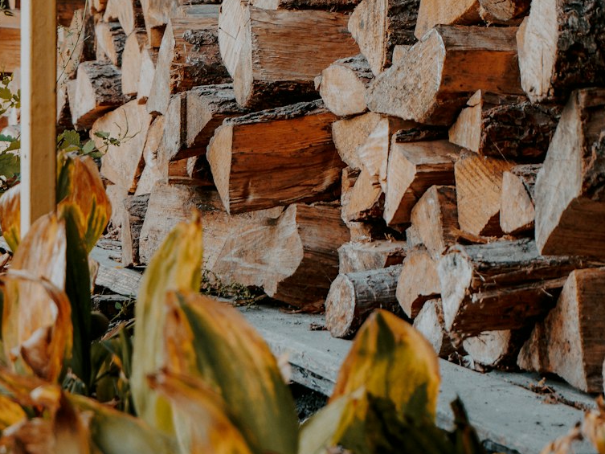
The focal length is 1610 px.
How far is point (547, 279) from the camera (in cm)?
248.7
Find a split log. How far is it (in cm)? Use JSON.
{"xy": [252, 243], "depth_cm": 321.3}
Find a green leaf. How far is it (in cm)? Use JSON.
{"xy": [152, 315], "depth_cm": 191.8}
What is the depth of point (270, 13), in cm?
315.7
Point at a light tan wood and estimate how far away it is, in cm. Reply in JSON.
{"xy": [582, 326], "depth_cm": 241.3}
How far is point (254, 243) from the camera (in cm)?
320.9
